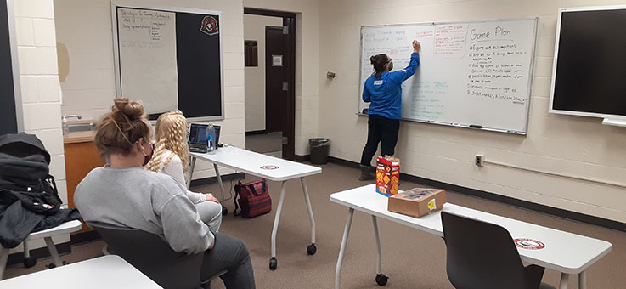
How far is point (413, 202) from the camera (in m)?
2.326
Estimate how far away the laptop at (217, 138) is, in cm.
405.1
